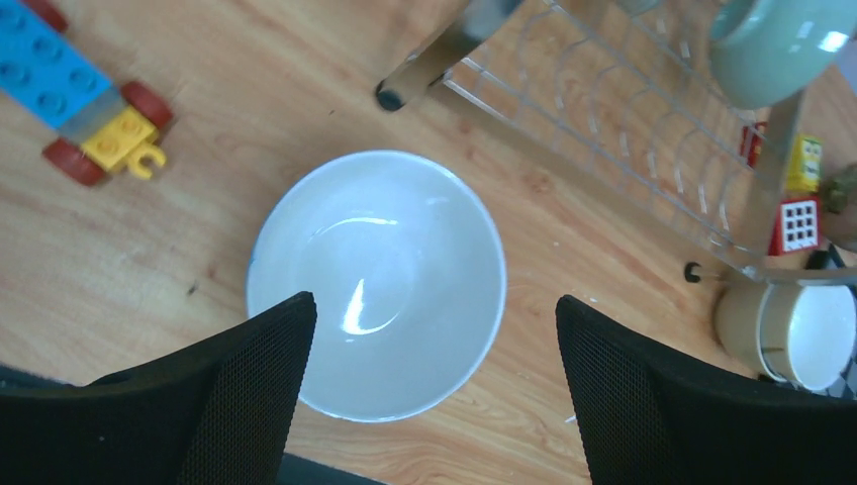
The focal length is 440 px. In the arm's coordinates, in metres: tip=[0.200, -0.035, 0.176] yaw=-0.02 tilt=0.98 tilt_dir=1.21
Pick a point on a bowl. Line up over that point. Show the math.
Bowl: at (379, 237)
Going straight down, the gripper lands at: (328, 277)
Gap right in the picture ≈ 0.035 m
Gap up in the picture ≈ 0.028 m
Picture right, in the arm's axes = (cos(yaw), sin(yaw)) = (cos(-0.02), sin(-0.02)) = (1.000, -0.020)
Picture up, in the arm's axes = (-sin(yaw), cos(yaw)) = (0.020, 1.000)
Move = gap right · picture right + gap up · picture up = 0.035 · (1.000, -0.020) + 0.028 · (0.020, 1.000) = (0.036, 0.027) m
New position = tip + move = (0.200, -0.035) + (0.036, 0.027) = (0.236, -0.008) m
Length of the move = √(0.036² + 0.027²) = 0.045 m
Lined up already (within 0.02 m)? 0.045 ≥ 0.02, so no
